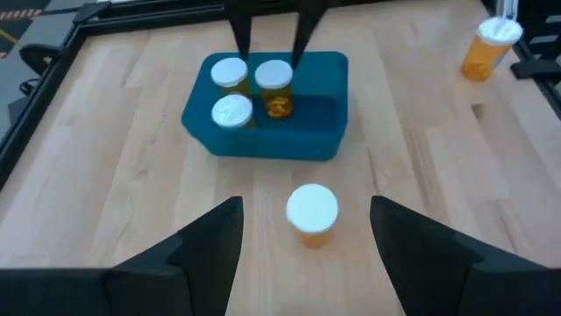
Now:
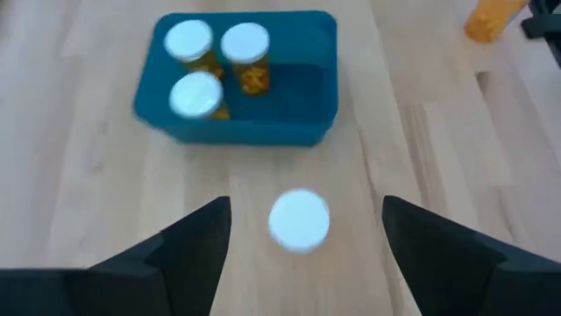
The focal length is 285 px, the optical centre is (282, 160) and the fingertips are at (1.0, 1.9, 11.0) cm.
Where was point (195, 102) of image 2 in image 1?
[230, 115]
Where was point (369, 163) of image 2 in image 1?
[376, 175]
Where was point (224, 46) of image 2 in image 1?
[256, 77]
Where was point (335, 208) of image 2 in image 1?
[344, 211]
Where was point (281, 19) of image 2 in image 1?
[305, 58]
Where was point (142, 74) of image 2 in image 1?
[190, 95]
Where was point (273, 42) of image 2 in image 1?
[296, 75]
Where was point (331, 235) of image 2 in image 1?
[340, 235]
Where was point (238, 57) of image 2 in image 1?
[267, 84]
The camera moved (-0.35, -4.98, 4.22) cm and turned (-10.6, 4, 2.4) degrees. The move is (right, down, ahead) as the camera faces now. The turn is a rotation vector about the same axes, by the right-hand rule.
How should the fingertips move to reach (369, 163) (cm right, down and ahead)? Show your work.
Match in image 1: (376, 175)
Lens distortion: small
Without the rotation = (376, 175) rotated by (10.6, -4, -2.4) degrees = (354, 119)
Shift in y = 119 - 163 = -44 px
Pixels from centre = 119 - 160 = -41 px
Depth = (focal length * move down - pixels from centre * move ahead) / shift = (285 * (-4.98) - (-41) * 4.22) / (-44) = (-1419.3 - (-173.02)) / (-44) = -1246.28 / (-44) = 28.3 cm
Right of the camera = (x - centre x) * depth / focal length = (369 - 282) * 28.3 / 285 = 8.6 cm
Down from the camera = (y - centre y) * depth / focal length = (163 - 160) * 28.3 / 285 = 0.3 cm
Offset = (right, down, depth) - fingertips = (8.6, 0.3, 28.3) - (1.0, 1.9, 11.0) = (7.6, -1.6, 17.3) cm
Between the fingers? no
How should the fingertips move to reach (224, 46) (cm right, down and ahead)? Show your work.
Match in image 1: (256, 77)
Lens distortion: small
Without the rotation = (256, 77) rotated by (10.6, -4, -2.4) degrees = (228, 16)
Shift in y = 16 - 46 = -30 px
Pixels from centre = 16 - 160 = -144 px
Depth = (focal length * move down - pixels from centre * move ahead) / shift = (285 * (-4.98) - (-144) * 4.22) / (-30) = (-1419.3 - (-607.68)) / (-30) = -811.62 / (-30) = 27.1 cm
Right of the camera = (x - centre x) * depth / focal length = (224 - 282) * 27.1 / 285 = -5.5 cm
Down from the camera = (y - centre y) * depth / focal length = (46 - 160) * 27.1 / 285 = -10.8 cm
Offset = (right, down, depth) - fingertips = (-5.5, -10.8, 27.1) - (1.0, 1.9, 11.0) = (-6.5, -12.7, 16.1) cm
Between the fingers? no
